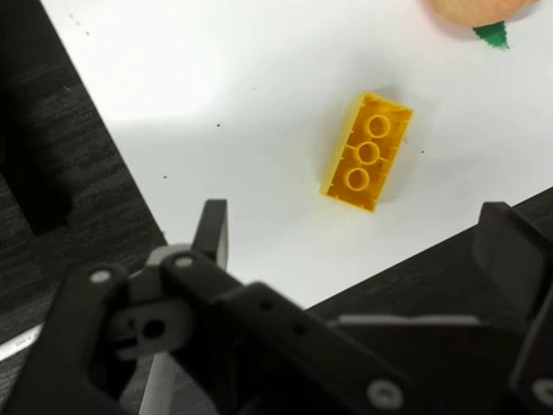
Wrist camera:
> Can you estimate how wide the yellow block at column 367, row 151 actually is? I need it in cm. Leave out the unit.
3.5
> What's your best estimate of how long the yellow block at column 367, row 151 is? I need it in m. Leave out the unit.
0.065
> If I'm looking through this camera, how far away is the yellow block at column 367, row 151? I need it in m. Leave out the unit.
0.277
